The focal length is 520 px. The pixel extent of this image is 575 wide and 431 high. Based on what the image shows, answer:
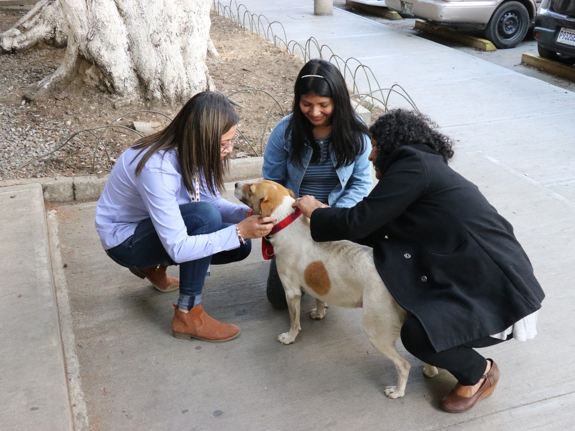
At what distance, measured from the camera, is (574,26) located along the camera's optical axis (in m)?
7.69

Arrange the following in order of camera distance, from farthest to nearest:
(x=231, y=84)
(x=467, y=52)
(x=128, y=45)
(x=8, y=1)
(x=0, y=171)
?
(x=8, y=1), (x=467, y=52), (x=231, y=84), (x=128, y=45), (x=0, y=171)

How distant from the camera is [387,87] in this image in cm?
777

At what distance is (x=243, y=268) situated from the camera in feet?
12.9

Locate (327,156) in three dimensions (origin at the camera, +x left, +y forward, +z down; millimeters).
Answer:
(-254, 3334, -374)

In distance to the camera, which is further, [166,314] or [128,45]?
[128,45]

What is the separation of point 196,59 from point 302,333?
4466 mm

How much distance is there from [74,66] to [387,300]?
17.8ft

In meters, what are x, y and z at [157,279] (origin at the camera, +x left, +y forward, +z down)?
(0.87, 3.55, 0.44)

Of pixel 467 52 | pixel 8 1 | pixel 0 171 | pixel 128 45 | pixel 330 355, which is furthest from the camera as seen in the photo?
pixel 8 1

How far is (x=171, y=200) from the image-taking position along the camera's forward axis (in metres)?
2.78

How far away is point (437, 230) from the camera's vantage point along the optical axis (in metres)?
2.44

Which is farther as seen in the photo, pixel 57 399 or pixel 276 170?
pixel 276 170

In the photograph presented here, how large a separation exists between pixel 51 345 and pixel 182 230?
0.91 metres

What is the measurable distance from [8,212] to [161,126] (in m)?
2.30

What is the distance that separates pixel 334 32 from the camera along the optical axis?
11396mm

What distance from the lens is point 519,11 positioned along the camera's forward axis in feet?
33.6

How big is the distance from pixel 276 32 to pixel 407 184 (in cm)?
983

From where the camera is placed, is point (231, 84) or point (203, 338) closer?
point (203, 338)

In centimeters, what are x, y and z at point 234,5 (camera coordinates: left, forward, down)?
(149, 1476, -591)

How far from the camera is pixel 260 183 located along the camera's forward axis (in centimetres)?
292

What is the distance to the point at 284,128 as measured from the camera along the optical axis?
3.37 meters

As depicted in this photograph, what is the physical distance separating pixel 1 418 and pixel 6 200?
2429 mm
